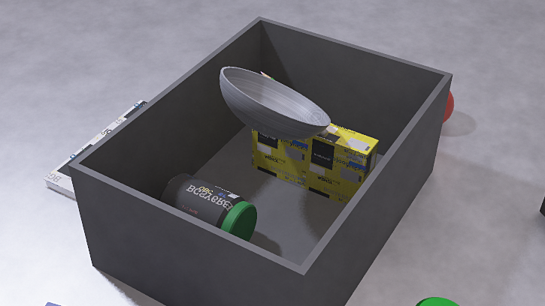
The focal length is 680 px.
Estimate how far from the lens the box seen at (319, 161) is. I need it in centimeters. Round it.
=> 93
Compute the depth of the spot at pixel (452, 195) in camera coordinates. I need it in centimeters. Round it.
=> 97
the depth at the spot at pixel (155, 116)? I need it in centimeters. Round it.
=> 86
